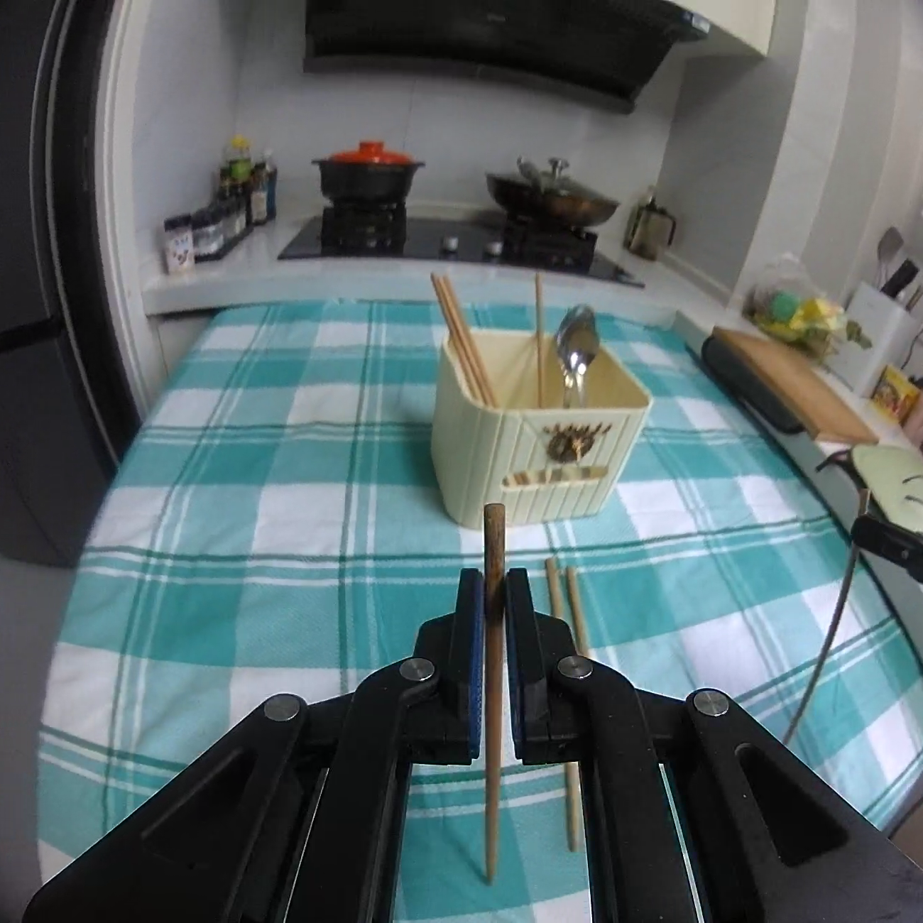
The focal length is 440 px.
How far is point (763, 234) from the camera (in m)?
0.771
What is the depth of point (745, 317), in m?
0.896
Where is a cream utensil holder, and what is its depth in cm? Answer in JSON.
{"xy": [537, 440], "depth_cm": 31.8}
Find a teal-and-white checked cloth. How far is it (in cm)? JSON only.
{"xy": [280, 462], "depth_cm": 39.0}
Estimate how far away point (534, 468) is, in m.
0.337
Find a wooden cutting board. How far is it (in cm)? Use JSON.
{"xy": [794, 376], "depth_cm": 61.6}
